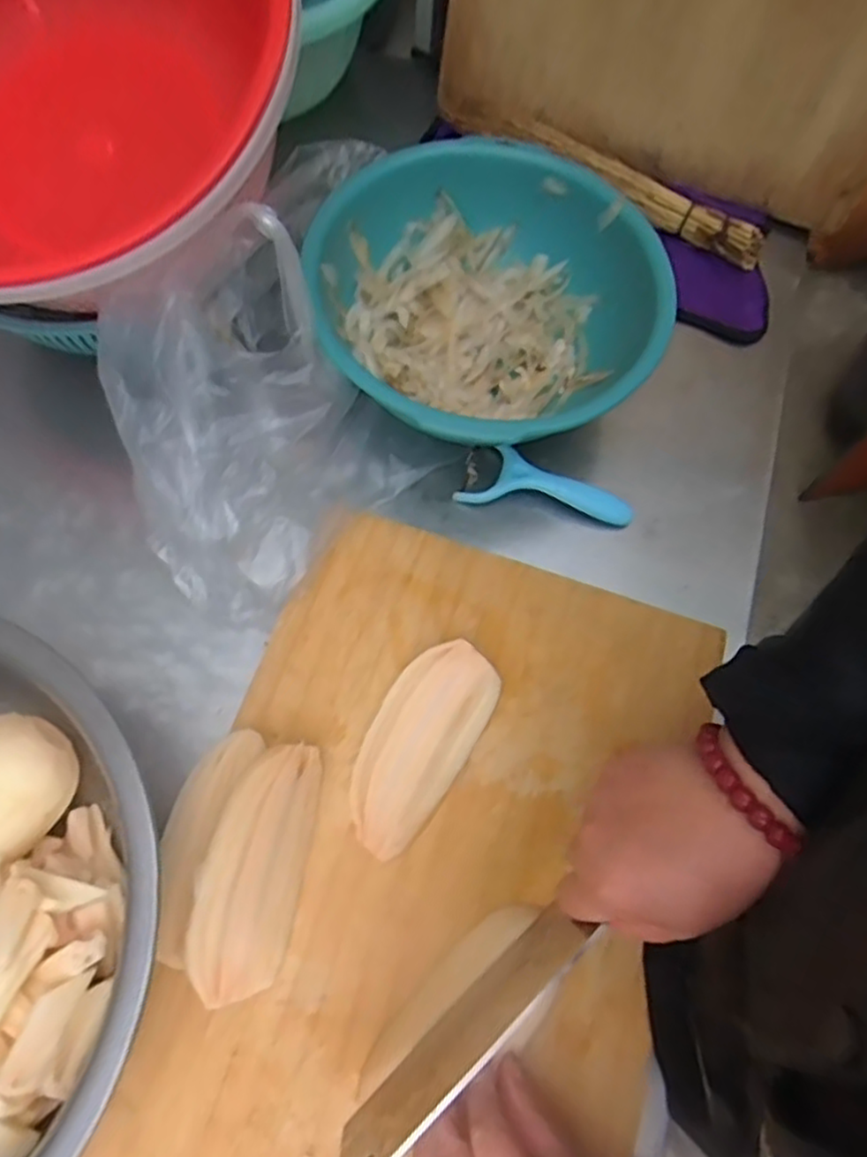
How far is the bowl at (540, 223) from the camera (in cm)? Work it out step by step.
Opposite edges: (309, 292), (677, 292)
True span ≈ 30.3 cm
Span in pixels = 677 - 309 = 368 px
Focal length ≈ 700 px
Distance from the camera = focal length · true span / span in pixels = 700 · 30.3 / 368 = 57.6 cm
